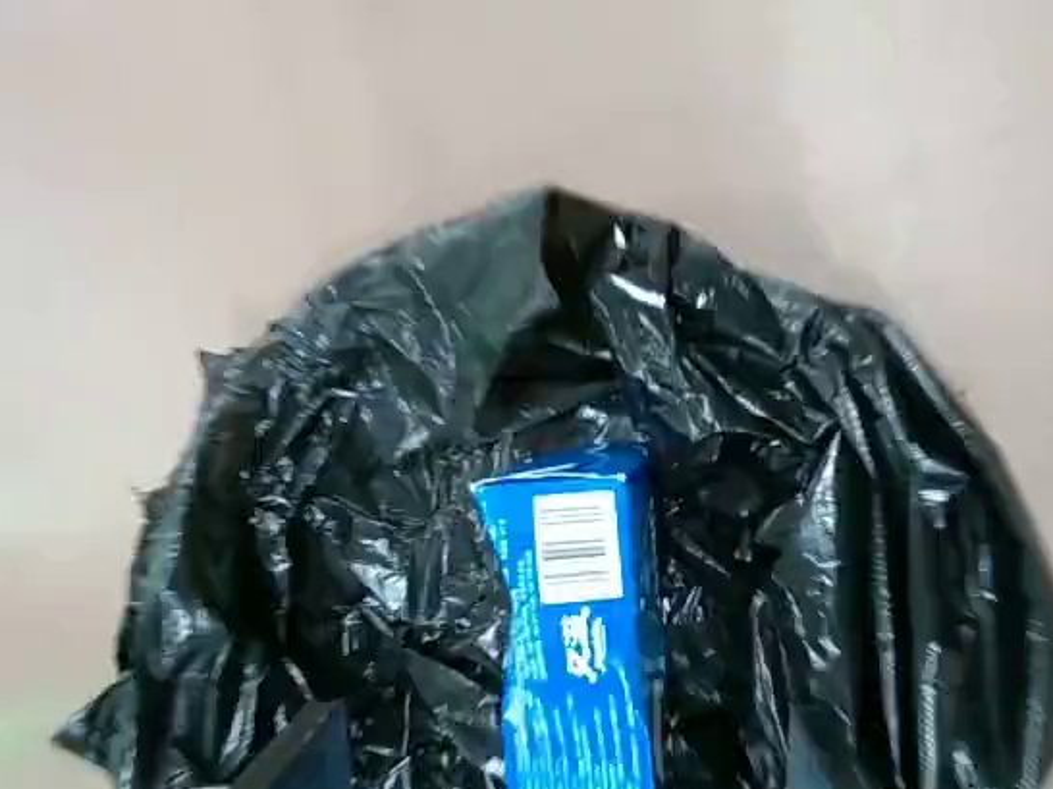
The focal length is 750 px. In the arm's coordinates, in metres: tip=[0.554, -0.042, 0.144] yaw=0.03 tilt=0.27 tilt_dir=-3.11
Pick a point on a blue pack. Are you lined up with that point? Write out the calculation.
Blue pack: pixel (567, 519)
Spot straight below the gripper: (689, 568)
Error right in the picture: about -0.029 m
Error up in the picture: about 0.026 m
Picture right, in the arm's axes = (cos(yaw), sin(yaw)) = (cos(0.03), sin(0.03)) = (1.000, 0.030)
Picture up, in the arm's axes = (-sin(yaw), cos(yaw)) = (-0.030, 1.000)
Move = error right * picture right + error up * picture up = -0.029 * (1.000, 0.030) + 0.026 * (-0.030, 1.000) = (-0.030, 0.025) m
Goal = tip + move = (0.554, -0.042) + (-0.030, 0.025) = (0.524, -0.017) m
Length of the move = sqrt((-0.030)^2 + 0.025^2) = 0.039 m
Lined up (within 0.02 m)? 0.039 >= 0.02, so no
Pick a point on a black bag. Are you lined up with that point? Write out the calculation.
Black bag: pixel (864, 608)
Spot straight below the gripper: (689, 568)
Error right in the picture: about 0.061 m
Error up in the picture: about -0.002 m
Picture right, in the arm's axes = (cos(yaw), sin(yaw)) = (cos(0.03), sin(0.03)) = (1.000, 0.030)
Picture up, in the arm's axes = (-sin(yaw), cos(yaw)) = (-0.030, 1.000)
Move = error right * picture right + error up * picture up = 0.061 * (1.000, 0.030) + (-0.002) * (-0.030, 1.000) = (0.061, 0.000) m
Goal = tip + move = (0.554, -0.042) + (0.061, 0.000) = (0.615, -0.042) m
Length of the move = sqrt(0.061^2 + 0.000^2) = 0.061 m
Lined up (within 0.02 m)? 0.061 >= 0.02, so no
